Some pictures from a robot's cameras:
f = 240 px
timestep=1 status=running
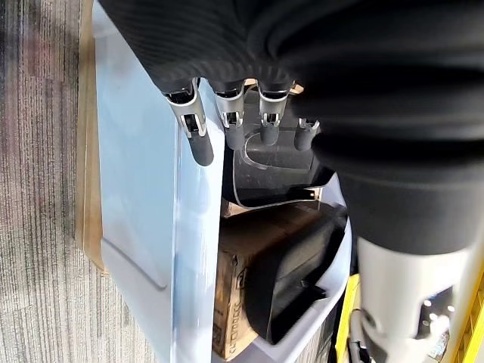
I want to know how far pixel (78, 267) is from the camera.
around 571 millimetres
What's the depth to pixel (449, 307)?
around 73 millimetres
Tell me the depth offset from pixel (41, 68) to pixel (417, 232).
around -404 millimetres
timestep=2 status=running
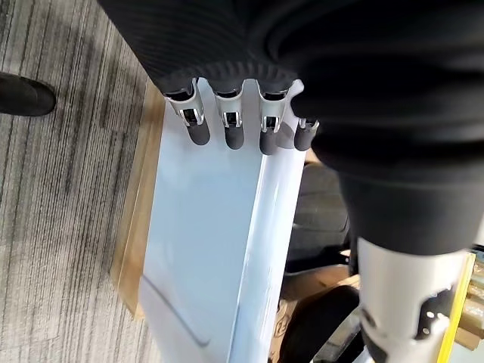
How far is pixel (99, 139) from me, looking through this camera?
around 532 millimetres
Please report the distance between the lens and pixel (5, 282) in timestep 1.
around 483 millimetres
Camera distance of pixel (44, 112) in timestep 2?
around 462 millimetres
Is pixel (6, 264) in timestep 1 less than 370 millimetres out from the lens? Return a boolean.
false
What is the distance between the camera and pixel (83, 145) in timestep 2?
around 517 millimetres
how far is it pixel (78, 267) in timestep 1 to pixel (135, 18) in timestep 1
around 669 millimetres
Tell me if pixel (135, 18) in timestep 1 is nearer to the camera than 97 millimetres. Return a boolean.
true
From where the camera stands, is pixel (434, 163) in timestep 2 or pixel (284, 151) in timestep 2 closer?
pixel (434, 163) in timestep 2
